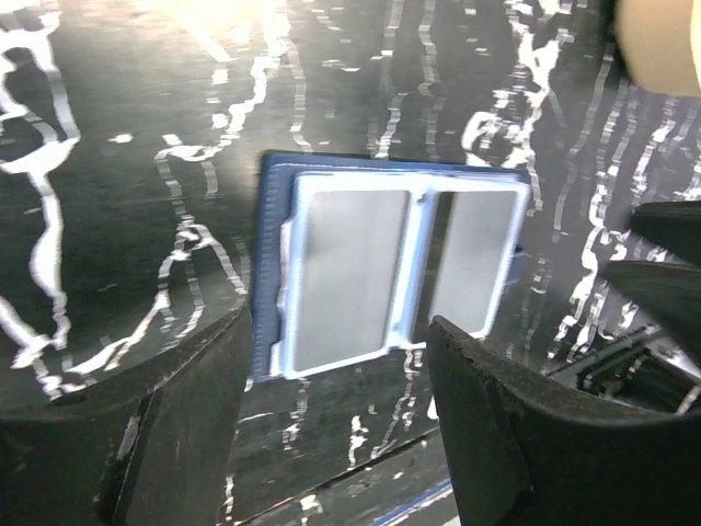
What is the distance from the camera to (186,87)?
139 millimetres

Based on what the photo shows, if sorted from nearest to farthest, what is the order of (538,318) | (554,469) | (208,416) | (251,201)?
(554,469) → (208,416) → (251,201) → (538,318)

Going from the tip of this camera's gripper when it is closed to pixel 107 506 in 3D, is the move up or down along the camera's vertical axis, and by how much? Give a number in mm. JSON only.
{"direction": "down", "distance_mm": 18}

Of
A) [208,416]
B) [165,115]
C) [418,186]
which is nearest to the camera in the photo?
[208,416]

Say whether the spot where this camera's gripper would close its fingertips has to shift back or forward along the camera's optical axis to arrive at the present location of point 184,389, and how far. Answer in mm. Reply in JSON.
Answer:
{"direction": "back", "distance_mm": 61}

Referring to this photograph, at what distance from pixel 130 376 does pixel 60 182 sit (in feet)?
0.254

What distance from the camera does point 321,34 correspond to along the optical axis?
0.156 metres

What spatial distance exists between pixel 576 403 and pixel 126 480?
0.243 ft

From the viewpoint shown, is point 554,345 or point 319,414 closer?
point 319,414

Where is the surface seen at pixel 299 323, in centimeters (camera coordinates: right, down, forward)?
(-1.9, 2.5, 19.0)

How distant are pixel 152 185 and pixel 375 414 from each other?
7.34 inches

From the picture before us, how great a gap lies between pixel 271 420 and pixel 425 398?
114mm

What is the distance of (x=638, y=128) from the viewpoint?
11.64 inches

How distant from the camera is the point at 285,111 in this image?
0.160 metres

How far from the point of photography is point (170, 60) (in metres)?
0.134

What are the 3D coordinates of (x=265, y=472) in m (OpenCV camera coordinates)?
(-0.042, 0.112, 0.231)

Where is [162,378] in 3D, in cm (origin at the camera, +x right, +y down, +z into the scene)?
(-3.6, 2.3, 8.6)

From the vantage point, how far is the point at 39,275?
138 millimetres

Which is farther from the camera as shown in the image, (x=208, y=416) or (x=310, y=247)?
(x=310, y=247)

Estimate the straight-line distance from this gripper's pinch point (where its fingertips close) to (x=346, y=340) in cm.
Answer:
6.2

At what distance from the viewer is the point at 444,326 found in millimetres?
128

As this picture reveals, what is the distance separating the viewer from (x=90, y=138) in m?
0.131

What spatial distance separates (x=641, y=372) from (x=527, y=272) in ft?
0.823

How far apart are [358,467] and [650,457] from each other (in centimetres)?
25.8

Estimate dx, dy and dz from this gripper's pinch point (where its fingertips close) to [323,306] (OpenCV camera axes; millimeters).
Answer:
(-7, -1, 44)

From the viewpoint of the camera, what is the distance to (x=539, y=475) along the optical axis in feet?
0.207

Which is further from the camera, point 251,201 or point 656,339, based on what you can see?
point 656,339
